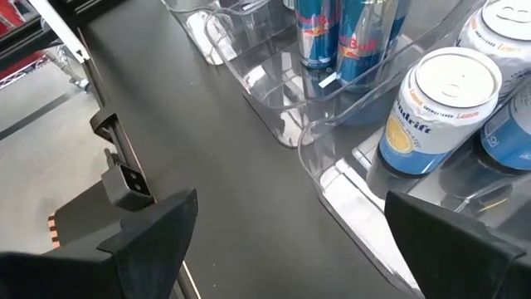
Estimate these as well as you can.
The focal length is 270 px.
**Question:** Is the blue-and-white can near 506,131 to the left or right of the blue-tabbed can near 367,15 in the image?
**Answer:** Right.

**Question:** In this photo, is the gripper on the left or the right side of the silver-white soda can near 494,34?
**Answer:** Left.

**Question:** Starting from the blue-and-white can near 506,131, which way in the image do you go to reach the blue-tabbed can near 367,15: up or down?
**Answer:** Up.

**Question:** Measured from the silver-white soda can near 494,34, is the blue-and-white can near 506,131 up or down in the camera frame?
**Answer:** Down.

